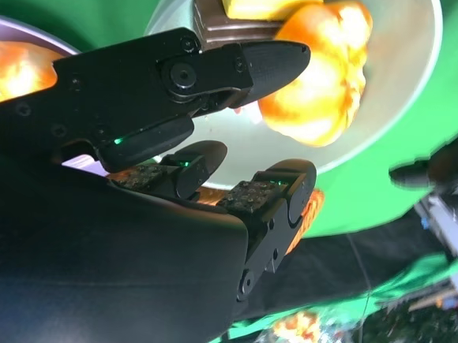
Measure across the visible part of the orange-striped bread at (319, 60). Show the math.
Real size ≈ 9.8 cm
Opposite edges: (299, 141), (335, 3)
Size in the image = √((335 - 299)² + (141 - 3)²) = 143 px
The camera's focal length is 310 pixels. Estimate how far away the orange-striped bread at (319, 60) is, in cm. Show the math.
Distance = focal length × real size / size in the image = 310 × 9.8 / 143 = 21.2 cm
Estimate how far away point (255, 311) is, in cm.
86.4
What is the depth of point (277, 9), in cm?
21.0
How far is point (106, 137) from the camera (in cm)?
7.0
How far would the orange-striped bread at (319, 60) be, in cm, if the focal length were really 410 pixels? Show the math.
Distance = focal length × real size / size in the image = 410 × 9.8 / 143 = 28.1 cm
